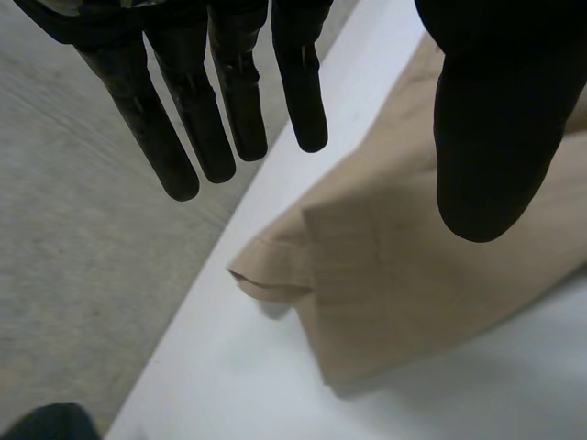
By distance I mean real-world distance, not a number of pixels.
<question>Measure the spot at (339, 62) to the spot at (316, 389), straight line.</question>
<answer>22.2 in</answer>
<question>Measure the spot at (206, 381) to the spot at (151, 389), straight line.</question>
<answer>6.1 in</answer>
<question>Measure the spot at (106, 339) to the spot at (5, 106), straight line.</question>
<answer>13.3 in</answer>
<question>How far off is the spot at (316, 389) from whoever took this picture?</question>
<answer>8.9 in</answer>
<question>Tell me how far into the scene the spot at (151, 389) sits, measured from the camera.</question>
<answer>17.8 in</answer>
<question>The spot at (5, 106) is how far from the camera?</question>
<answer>18.2 in</answer>
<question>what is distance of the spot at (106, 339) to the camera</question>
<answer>19.8 in</answer>
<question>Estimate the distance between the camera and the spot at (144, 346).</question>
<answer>20.7 in</answer>
